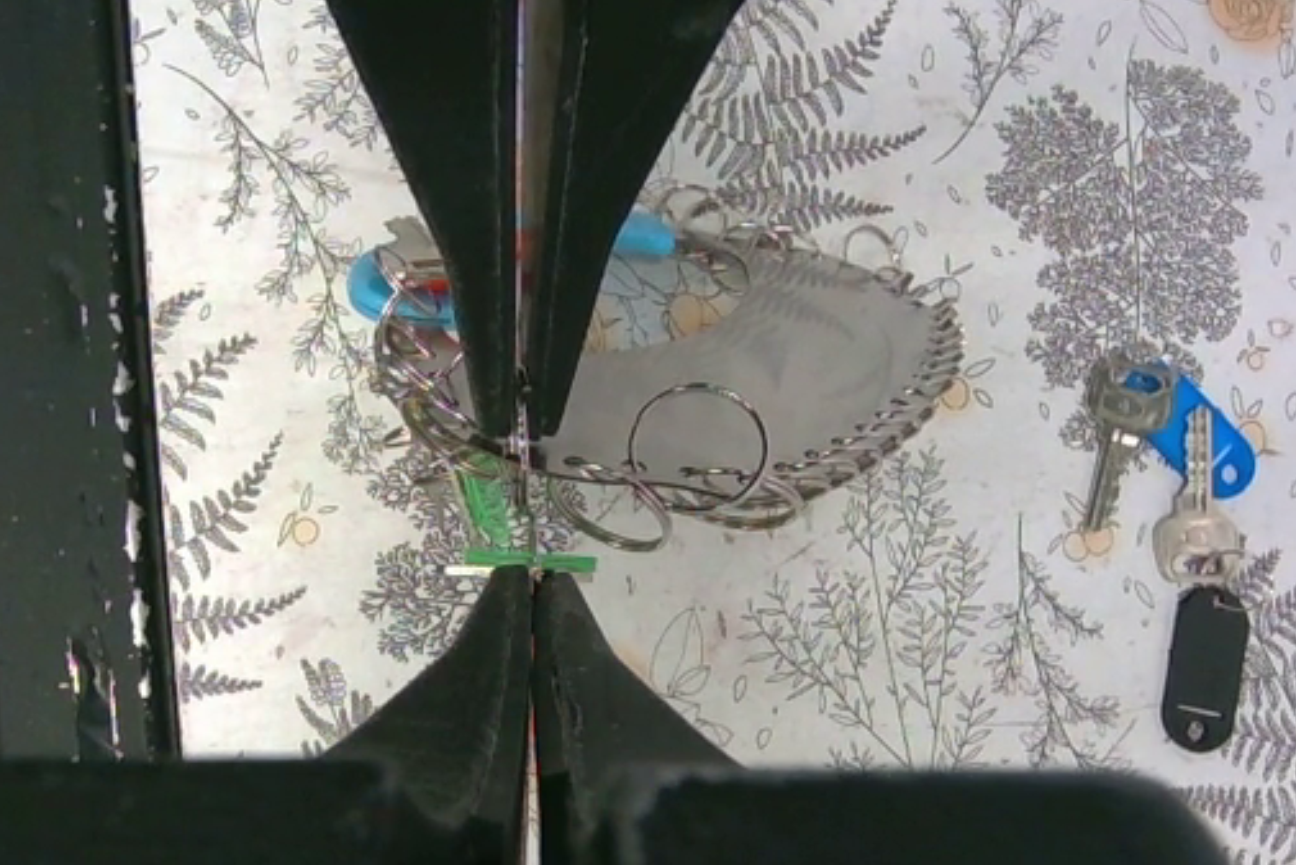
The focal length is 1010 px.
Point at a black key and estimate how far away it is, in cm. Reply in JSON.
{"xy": [1212, 625], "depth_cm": 29.2}
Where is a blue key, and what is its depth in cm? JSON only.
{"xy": [1235, 458], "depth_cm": 29.9}
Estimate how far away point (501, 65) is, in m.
0.102
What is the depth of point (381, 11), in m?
0.094
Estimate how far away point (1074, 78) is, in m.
0.307
